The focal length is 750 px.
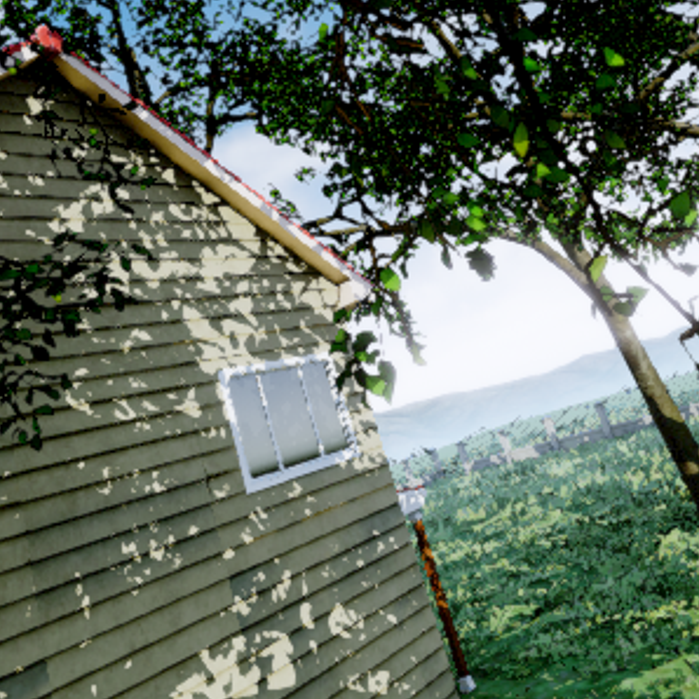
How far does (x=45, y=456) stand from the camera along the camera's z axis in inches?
284

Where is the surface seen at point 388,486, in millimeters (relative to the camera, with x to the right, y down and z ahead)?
(493, 1692, 10564)

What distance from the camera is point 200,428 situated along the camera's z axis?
8550 millimetres

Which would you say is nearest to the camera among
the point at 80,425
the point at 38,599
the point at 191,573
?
the point at 38,599

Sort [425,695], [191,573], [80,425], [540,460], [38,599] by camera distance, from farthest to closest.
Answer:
[540,460], [425,695], [191,573], [80,425], [38,599]

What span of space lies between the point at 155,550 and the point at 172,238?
11.3ft

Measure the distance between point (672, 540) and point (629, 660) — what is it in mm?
7058

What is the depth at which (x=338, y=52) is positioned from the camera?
7.69 feet

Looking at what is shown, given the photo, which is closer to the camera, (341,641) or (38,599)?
(38,599)

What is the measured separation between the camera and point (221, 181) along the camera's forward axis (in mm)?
9479

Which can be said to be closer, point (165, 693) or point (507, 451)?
point (165, 693)

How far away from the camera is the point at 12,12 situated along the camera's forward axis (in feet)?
19.6

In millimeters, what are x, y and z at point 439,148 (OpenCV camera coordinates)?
(3160, -7179, 25649)

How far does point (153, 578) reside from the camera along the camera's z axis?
7710mm

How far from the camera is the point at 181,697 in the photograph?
25.1 ft

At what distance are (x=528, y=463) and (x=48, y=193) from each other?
138 feet

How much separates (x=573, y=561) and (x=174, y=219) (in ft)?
48.8

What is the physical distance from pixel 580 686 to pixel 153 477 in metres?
7.95

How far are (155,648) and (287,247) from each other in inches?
201

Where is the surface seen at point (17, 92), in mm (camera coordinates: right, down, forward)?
(-3712, -2875, 7866)

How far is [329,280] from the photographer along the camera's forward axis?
10.9 metres

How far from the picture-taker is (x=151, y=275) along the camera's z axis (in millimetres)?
8580

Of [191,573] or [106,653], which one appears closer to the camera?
[106,653]
